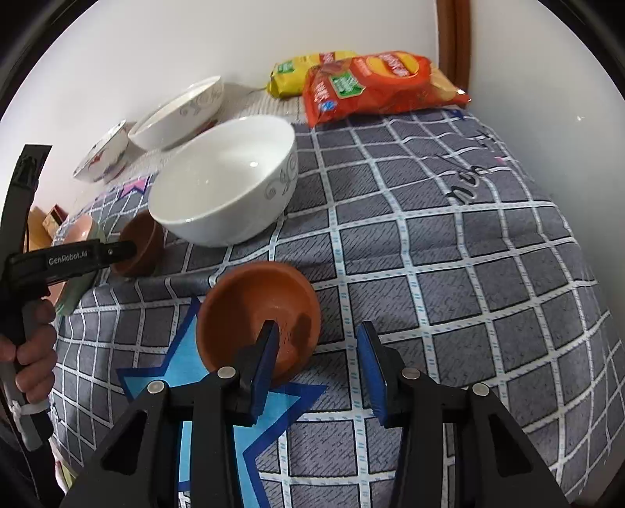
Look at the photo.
From this vantage point, how far off is the white bowl at (223,180)? Report lengths in cm.
around 19.7 centimeters
Work out which of pixel (218,286) and pixel (348,154) is closer to the camera.
pixel (218,286)
Check: pixel (142,194) nearer than 40 centimeters to camera? Write 1 for yes and 0 for no.
1
Depth reading at pixel (447,440)? Report lengths in cm.
around 9.1 centimeters
Which is further into the scene, pixel (364,387) or pixel (202,168)?
pixel (202,168)
Distance of pixel (400,93) from the lens? Report lengths in cm.
around 20.4 centimeters
